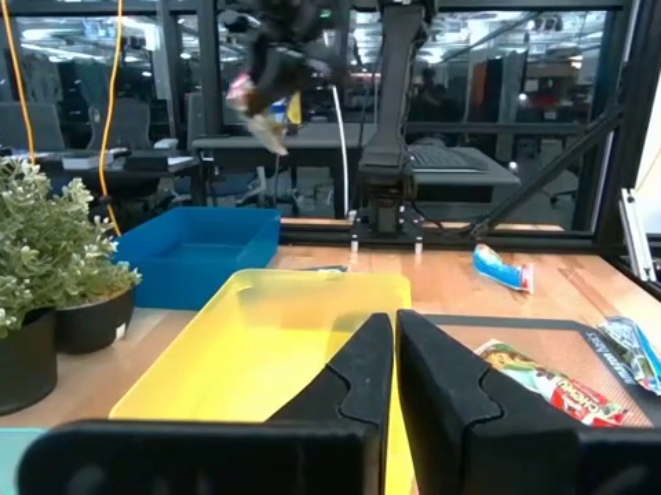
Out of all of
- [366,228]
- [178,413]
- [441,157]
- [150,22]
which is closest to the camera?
[178,413]

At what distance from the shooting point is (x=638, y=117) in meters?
0.655

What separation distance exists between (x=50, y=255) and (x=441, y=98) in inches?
113.27

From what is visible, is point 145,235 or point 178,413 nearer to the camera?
point 178,413

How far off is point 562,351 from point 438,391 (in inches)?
17.69

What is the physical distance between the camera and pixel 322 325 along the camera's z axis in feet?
1.617

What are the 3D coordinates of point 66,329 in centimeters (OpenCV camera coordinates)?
(-25.9, 8.1, 43.9)

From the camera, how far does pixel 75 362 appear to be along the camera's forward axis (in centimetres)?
45.1

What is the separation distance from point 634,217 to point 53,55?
397.5 cm

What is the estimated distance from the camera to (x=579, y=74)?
2.757 meters

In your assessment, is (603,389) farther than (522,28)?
No

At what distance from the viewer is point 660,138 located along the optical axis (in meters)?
0.704

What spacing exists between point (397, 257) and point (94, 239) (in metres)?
0.460

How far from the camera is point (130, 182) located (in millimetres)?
2168

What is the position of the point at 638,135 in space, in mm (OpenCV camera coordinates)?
(468, -171, 662)

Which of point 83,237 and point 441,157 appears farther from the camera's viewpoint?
point 441,157

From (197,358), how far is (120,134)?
3219mm

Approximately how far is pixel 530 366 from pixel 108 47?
3762mm

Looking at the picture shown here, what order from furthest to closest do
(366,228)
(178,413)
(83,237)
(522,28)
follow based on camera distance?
1. (522,28)
2. (366,228)
3. (83,237)
4. (178,413)

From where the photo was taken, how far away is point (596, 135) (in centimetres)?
68.4

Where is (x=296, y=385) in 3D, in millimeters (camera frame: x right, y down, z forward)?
(-30, 124, 397)

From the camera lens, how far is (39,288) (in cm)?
33.6

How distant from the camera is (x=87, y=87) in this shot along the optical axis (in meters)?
3.399
